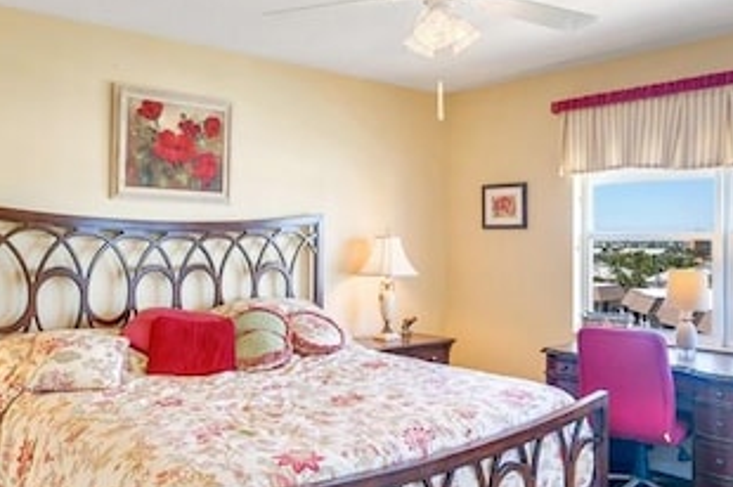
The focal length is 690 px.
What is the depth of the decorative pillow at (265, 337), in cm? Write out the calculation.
Endpoints: (261, 305), (261, 369)
Physical span: about 33.5 cm
Span in the image = 369 - 305 = 64 px
Distance = focal length * physical span / span in the image = 690 * 33.5 / 64 = 361.2 cm
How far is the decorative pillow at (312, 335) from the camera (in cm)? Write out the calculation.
Endpoints: (288, 333), (344, 333)
Physical span: about 31.5 cm
Span in the image = 344 - 288 = 56 px
Distance = focal length * physical span / span in the image = 690 * 31.5 / 56 = 388.1 cm
